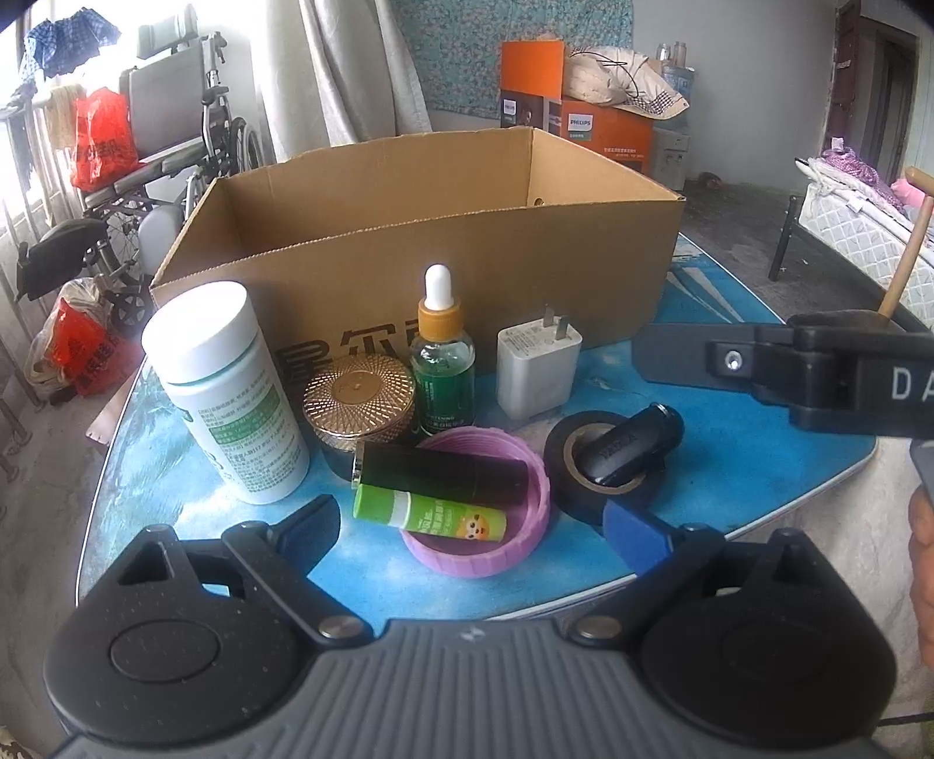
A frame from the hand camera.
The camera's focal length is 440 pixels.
[INFO] true width of the green lip-balm stick: 1.6 cm
[INFO] Euclidean distance the purple bowl at pixel (452, 557) to the green lip-balm stick at pixel (413, 512): 2.5 cm
